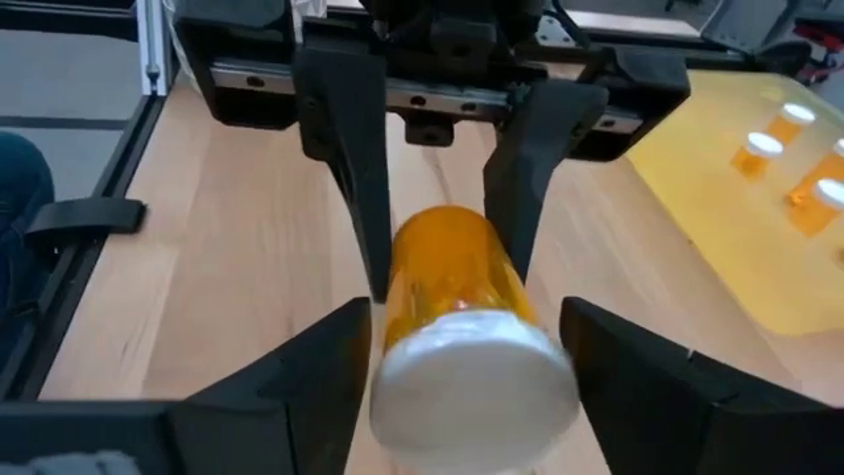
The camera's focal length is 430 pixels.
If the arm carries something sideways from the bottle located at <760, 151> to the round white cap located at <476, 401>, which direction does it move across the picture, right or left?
left

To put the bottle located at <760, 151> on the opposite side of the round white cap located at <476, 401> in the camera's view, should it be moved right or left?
left

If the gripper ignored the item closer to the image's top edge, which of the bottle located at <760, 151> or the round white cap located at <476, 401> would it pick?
the round white cap

